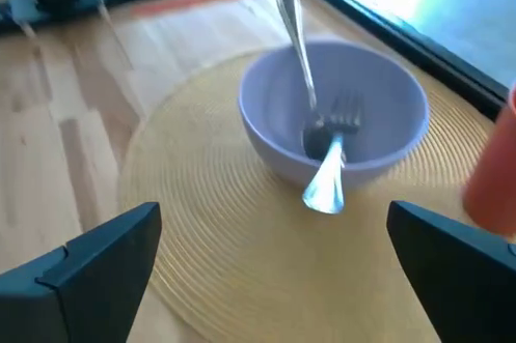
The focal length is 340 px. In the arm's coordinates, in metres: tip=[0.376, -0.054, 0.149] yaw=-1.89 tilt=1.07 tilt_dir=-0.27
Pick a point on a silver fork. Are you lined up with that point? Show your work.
Silver fork: pixel (347, 101)
Where the gripper would land if it went straight down: (279, 333)
Error right in the picture ≈ 0.072 m
Error up in the picture ≈ 0.185 m
Picture right, in the arm's axes = (cos(yaw), sin(yaw)) = (cos(-1.89), sin(-1.89)) = (-0.314, -0.949)
Picture up, in the arm's axes = (-sin(yaw), cos(yaw)) = (0.949, -0.314)
Move = error right × picture right + error up × picture up = 0.072 × (-0.314, -0.949) + 0.185 × (0.949, -0.314) = (0.153, -0.126) m
New position = tip + move = (0.376, -0.054) + (0.153, -0.126) = (0.529, -0.180) m
Distance to move = √(0.153² + (-0.126)²) = 0.198 m
Lined up (within 0.02 m)? 0.198 ≥ 0.02, so no
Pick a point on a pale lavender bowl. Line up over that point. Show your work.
Pale lavender bowl: pixel (351, 69)
Where the gripper would land if it went straight down: (279, 333)
Error right in the picture ≈ 0.077 m
Error up in the picture ≈ 0.207 m
Picture right, in the arm's axes = (cos(yaw), sin(yaw)) = (cos(-1.89), sin(-1.89)) = (-0.314, -0.949)
Picture up, in the arm's axes = (-sin(yaw), cos(yaw)) = (0.949, -0.314)
Move = error right × picture right + error up × picture up = 0.077 × (-0.314, -0.949) + 0.207 × (0.949, -0.314) = (0.172, -0.138) m
New position = tip + move = (0.376, -0.054) + (0.172, -0.138) = (0.548, -0.192) m
Distance to move = √(0.172² + (-0.138)²) = 0.221 m
Lined up before the move (within 0.02 m)? 0.221 ≥ 0.02, so no
